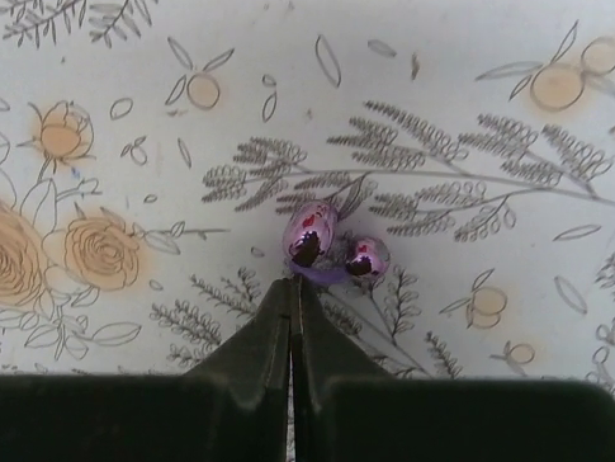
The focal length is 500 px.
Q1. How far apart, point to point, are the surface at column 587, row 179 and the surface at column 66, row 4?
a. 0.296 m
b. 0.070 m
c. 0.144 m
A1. c

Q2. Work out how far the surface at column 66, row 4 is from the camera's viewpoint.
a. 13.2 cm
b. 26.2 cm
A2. a

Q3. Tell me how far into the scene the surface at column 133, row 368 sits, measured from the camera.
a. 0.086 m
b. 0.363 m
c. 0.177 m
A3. c

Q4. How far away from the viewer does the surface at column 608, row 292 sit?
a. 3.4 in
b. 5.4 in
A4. b

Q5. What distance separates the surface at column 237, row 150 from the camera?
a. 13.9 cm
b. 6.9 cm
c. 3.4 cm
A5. a

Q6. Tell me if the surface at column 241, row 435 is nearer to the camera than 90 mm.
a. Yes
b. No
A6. a

